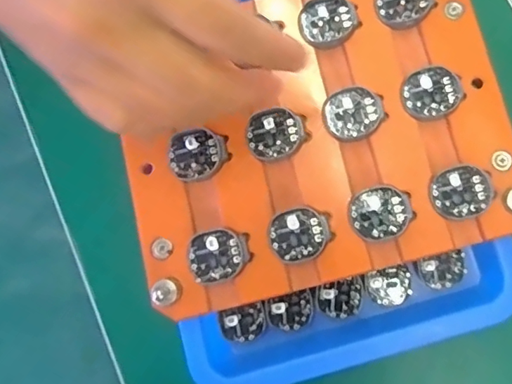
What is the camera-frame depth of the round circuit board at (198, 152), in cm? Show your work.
Edge pixels: (167, 155), (229, 155)
Physical size parallel to the image plane ≈ 3.0 cm
Apparent size = 229 - 167 = 62 px
Focal length ≈ 510 px
Depth = focal length × physical size / apparent size = 510 × 3.0 / 62 = 24.7 cm
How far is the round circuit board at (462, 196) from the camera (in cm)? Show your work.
Edge pixels: (430, 192), (494, 192)
Physical size parallel to the image plane ≈ 3.1 cm
Apparent size = 494 - 430 = 64 px
Depth = focal length × physical size / apparent size = 510 × 3.1 / 64 = 24.7 cm
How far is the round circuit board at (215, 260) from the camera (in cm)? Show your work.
Edge pixels: (187, 256), (250, 256)
Physical size parallel to the image plane ≈ 3.0 cm
Apparent size = 250 - 187 = 63 px
Depth = focal length × physical size / apparent size = 510 × 3.0 / 63 = 24.3 cm
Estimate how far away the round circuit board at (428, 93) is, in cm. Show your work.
Edge pixels: (400, 92), (464, 92)
Physical size parallel to the image plane ≈ 3.2 cm
Apparent size = 464 - 400 = 64 px
Depth = focal length × physical size / apparent size = 510 × 3.2 / 64 = 25.5 cm
